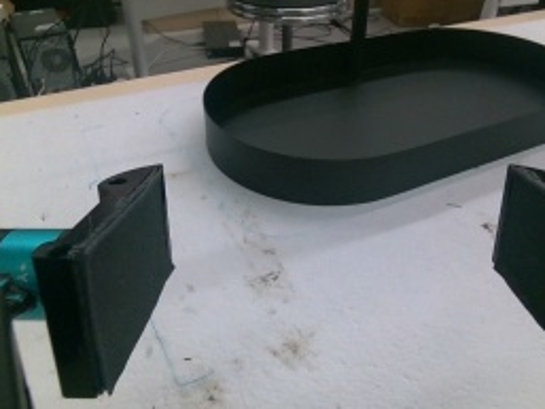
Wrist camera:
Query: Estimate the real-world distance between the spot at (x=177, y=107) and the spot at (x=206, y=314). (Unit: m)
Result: 0.199 meters.
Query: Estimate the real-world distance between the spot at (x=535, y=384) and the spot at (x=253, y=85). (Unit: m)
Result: 0.263 meters.
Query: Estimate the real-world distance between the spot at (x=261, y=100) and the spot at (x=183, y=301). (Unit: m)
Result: 0.191 meters.
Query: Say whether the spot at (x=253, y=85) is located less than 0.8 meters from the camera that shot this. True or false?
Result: True.
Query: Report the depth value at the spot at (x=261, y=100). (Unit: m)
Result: 0.348 meters.
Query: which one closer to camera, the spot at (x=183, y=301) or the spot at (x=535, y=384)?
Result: The spot at (x=535, y=384).
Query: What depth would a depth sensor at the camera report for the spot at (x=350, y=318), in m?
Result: 0.195 meters.
